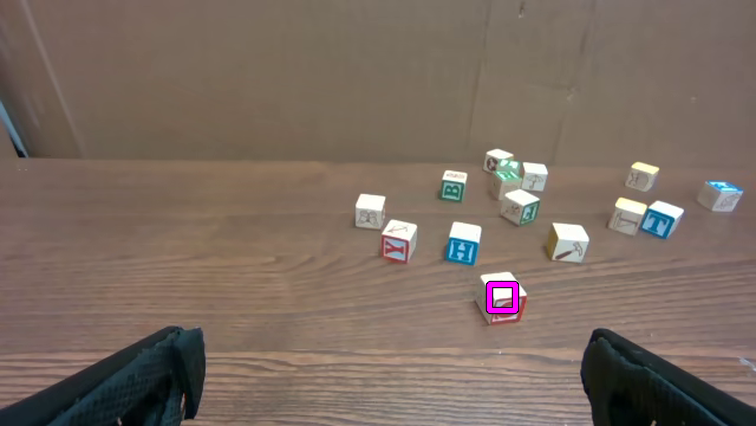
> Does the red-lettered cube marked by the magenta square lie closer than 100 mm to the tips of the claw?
no
